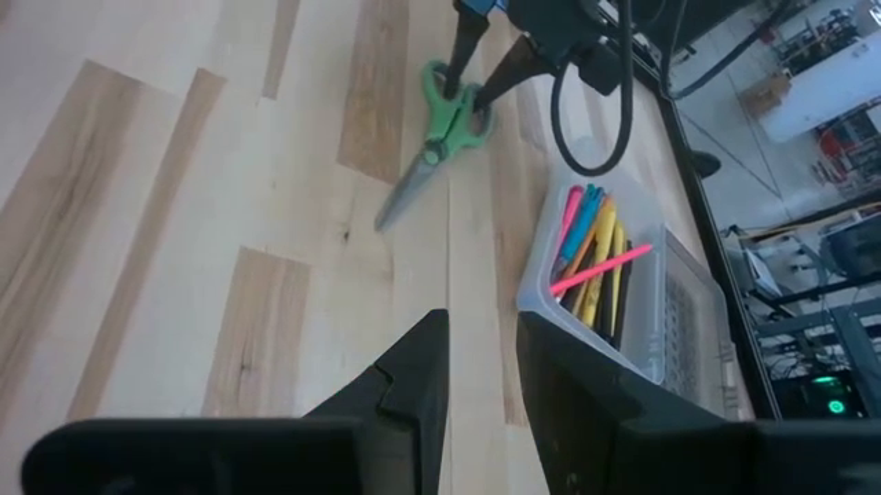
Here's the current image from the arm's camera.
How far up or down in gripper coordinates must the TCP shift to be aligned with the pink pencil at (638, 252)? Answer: Go 9.0 centimetres down.
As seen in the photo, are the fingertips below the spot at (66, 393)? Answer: No.
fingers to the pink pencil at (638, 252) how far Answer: The pink pencil at (638, 252) is 34.7 centimetres away.
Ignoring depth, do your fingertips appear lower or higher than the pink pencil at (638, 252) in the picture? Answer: The fingertips are lower in the picture.
